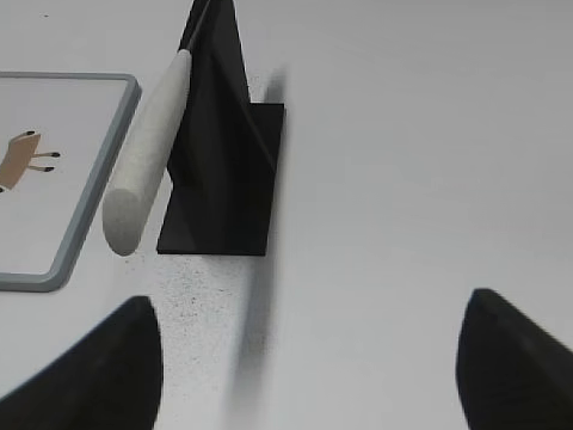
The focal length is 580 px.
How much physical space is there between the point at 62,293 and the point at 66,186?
93mm

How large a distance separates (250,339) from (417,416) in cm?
11.2

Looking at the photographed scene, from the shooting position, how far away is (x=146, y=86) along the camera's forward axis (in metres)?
0.534

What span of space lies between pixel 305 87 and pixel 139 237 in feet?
0.953

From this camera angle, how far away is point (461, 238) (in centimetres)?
40.6

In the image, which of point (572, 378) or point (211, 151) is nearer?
point (572, 378)

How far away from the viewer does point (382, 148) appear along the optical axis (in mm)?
463

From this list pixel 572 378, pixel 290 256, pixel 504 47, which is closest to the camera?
pixel 572 378

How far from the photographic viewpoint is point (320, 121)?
48.9 centimetres

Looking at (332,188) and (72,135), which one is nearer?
(332,188)

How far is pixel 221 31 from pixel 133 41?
0.699ft

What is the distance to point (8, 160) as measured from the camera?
1.586 ft

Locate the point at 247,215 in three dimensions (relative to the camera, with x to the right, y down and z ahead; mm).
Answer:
(-28, 0, 432)

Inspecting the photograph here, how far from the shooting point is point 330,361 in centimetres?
36.1

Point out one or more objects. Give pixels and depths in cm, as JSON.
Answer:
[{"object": "stand", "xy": [221, 157], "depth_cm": 39.9}, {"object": "handle", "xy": [149, 152], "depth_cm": 28.0}]

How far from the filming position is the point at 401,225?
1.369 ft

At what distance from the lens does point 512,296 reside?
1.230 feet

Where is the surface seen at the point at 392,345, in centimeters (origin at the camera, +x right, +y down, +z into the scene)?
(6.6, 8.2, 36.3)
